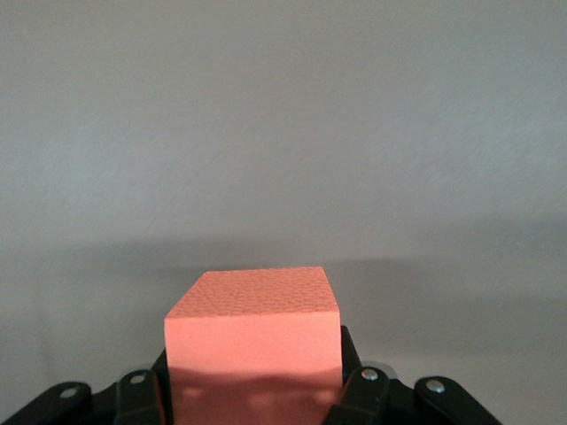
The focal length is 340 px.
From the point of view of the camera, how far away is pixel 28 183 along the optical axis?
0.944 ft

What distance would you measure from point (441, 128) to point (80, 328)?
335 millimetres

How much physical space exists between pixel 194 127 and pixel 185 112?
1.3 cm

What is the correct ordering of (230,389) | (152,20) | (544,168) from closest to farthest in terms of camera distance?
(230,389)
(544,168)
(152,20)

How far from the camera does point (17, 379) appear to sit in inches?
11.68

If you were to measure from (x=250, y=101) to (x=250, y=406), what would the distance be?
0.216 metres

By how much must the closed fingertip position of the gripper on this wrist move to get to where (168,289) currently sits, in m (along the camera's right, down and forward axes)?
(-0.085, 0.002, 0.116)

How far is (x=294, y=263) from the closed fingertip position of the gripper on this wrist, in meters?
0.109

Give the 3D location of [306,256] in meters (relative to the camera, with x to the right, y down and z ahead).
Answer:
(0.016, 0.033, 0.269)

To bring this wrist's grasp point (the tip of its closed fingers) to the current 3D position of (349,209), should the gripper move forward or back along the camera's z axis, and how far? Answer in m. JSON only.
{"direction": "forward", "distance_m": 0.101}

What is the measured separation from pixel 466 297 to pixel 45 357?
13.84 inches

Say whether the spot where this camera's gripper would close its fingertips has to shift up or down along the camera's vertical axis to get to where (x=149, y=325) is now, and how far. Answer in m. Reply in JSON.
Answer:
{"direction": "down", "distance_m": 0.033}

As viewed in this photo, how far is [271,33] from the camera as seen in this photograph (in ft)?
0.867

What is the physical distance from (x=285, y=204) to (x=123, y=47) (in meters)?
0.183

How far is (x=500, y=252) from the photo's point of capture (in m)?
0.255

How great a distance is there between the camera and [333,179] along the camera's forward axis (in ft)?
0.869

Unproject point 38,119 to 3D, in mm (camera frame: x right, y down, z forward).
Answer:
(-207, -80, 284)

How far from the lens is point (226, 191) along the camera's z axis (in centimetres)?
27.2

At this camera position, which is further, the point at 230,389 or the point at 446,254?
the point at 446,254

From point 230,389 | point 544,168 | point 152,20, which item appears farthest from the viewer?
point 152,20

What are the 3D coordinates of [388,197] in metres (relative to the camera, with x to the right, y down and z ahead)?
(0.078, -0.012, 0.261)

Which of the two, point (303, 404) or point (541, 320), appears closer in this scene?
point (303, 404)

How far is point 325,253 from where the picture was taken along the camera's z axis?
26.7 centimetres

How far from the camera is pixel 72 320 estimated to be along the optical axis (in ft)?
0.949

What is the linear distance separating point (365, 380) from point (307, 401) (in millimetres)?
22

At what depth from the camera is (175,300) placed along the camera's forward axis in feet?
0.917
